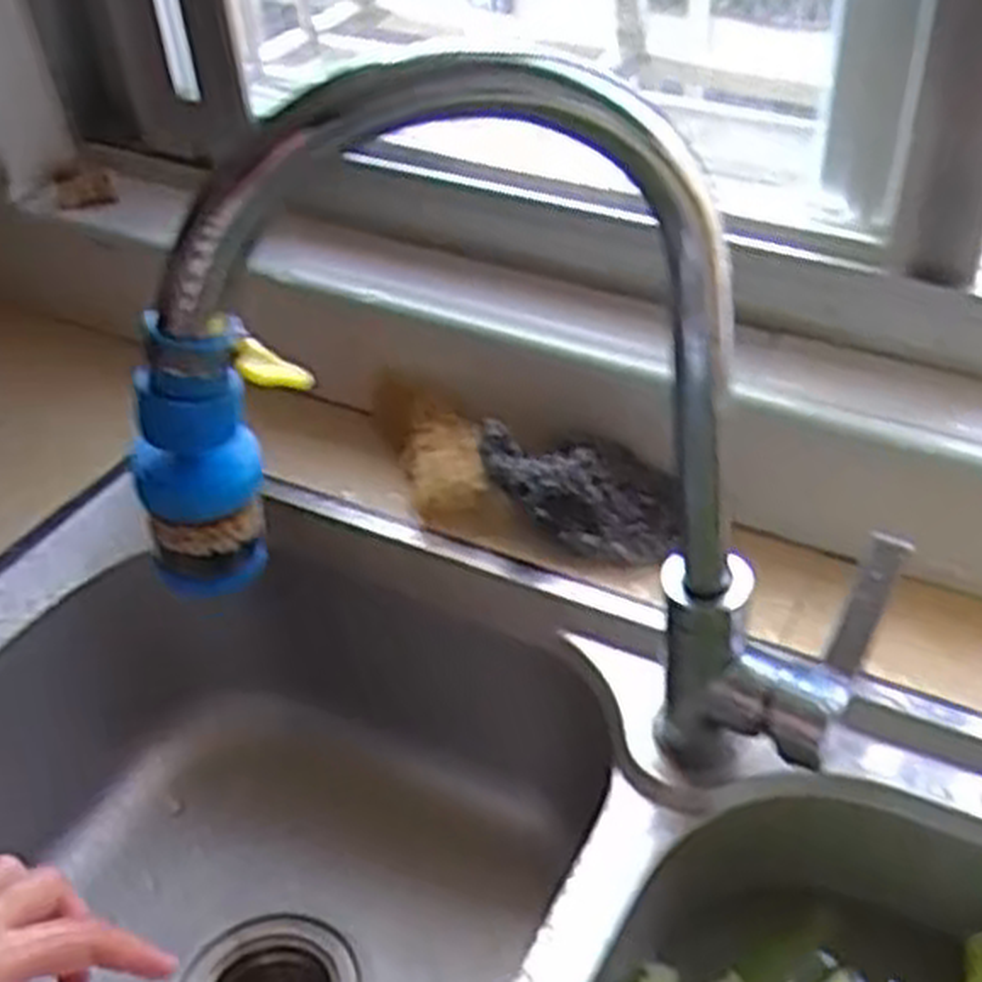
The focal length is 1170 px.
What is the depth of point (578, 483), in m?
0.678
